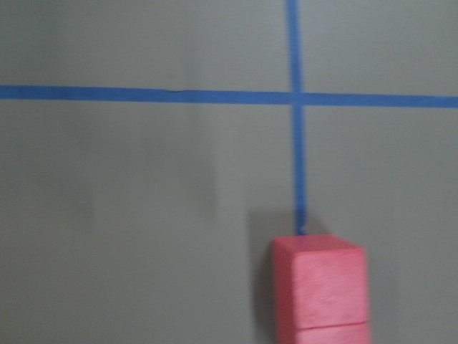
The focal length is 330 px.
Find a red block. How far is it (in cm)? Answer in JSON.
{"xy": [320, 270], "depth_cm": 21.1}
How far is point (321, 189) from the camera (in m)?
0.268
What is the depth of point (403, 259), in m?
0.277
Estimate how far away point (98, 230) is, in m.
0.249
